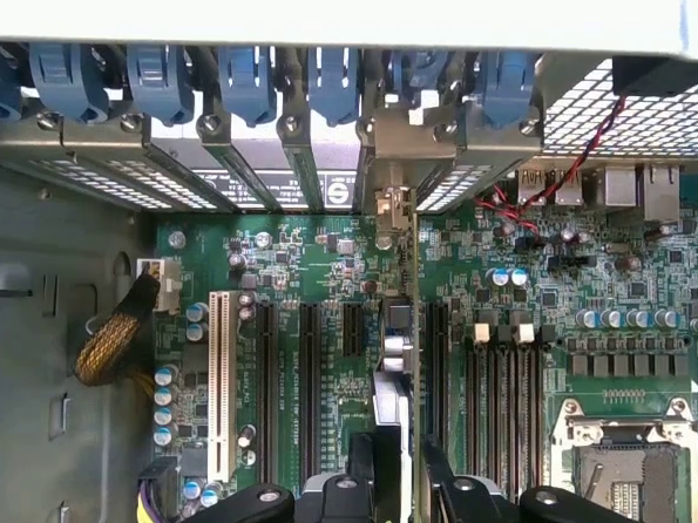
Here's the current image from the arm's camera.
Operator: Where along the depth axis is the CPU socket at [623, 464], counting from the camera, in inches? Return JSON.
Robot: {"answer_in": 8.7}
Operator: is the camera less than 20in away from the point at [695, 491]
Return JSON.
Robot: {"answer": true}
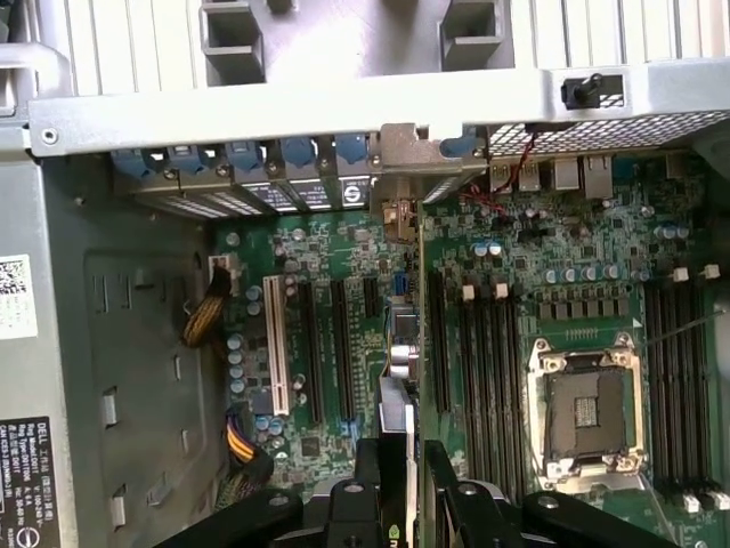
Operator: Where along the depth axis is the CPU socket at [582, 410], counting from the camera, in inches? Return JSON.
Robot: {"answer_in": 11.6}
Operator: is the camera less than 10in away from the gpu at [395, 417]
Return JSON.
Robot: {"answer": true}
